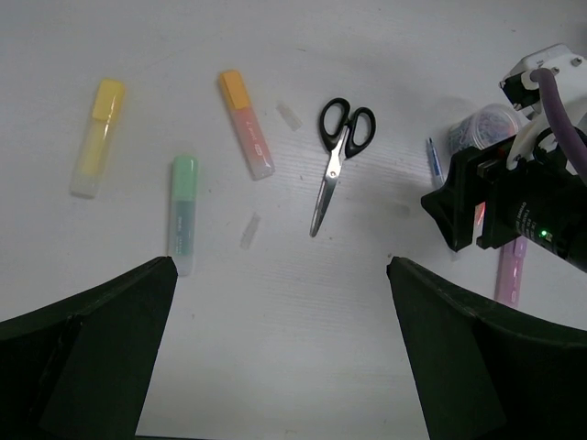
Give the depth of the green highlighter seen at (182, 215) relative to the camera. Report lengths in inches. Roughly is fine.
14 inches.
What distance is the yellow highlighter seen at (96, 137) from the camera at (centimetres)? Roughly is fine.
Around 35 centimetres.
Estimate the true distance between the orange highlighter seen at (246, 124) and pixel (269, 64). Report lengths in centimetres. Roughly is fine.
Just about 8 centimetres.
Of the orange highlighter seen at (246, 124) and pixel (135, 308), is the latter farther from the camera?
no
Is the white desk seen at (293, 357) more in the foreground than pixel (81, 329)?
no
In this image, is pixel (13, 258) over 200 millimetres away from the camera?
yes
